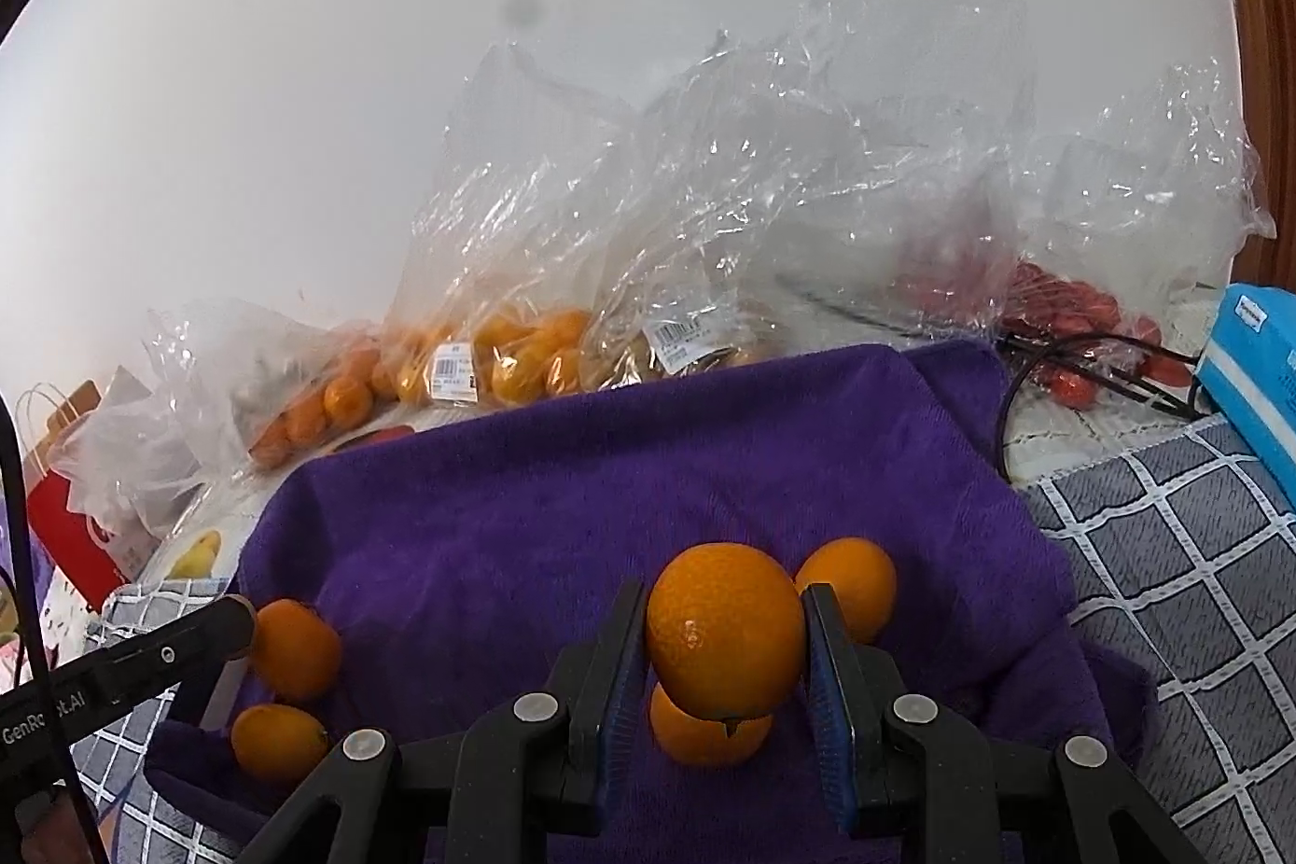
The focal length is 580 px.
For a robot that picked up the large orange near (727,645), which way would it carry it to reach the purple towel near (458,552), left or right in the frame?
left
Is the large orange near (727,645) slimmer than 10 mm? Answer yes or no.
no
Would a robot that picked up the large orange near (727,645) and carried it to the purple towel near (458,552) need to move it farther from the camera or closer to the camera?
farther
